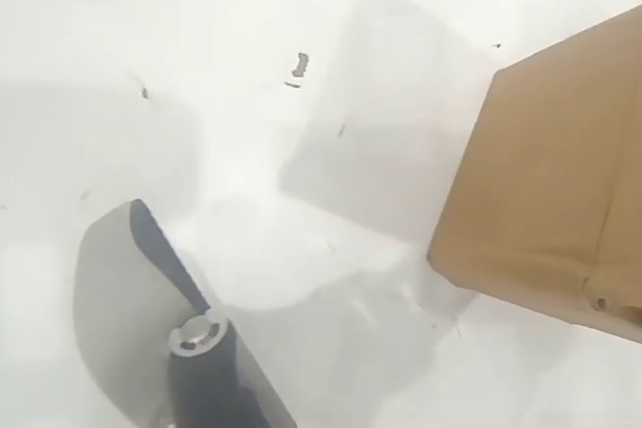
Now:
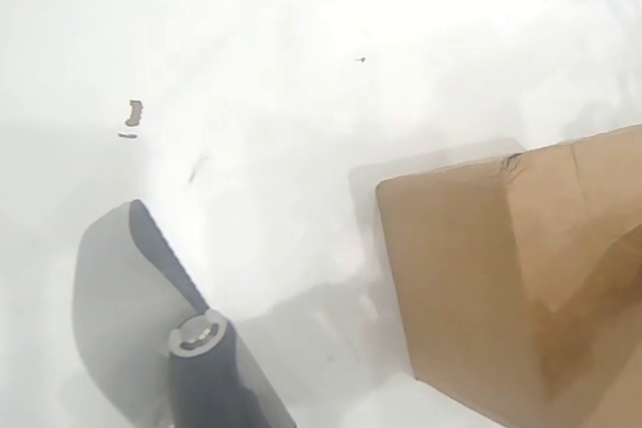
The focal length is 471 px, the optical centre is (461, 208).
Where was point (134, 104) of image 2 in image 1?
[301, 56]
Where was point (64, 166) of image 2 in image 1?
[234, 104]
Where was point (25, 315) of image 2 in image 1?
[182, 235]
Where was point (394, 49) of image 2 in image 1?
[525, 41]
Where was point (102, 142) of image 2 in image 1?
[269, 87]
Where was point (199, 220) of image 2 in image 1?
[340, 173]
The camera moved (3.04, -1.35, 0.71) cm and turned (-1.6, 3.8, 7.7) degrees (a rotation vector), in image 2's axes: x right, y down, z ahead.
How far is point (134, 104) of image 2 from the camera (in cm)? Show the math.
Match in image 1: (301, 56)
Lens distortion: too large to triangulate
Depth ≈ 13.6 cm
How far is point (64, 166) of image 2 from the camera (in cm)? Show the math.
Match in image 1: (234, 104)
Lens distortion: too large to triangulate
Depth ≈ 12.6 cm
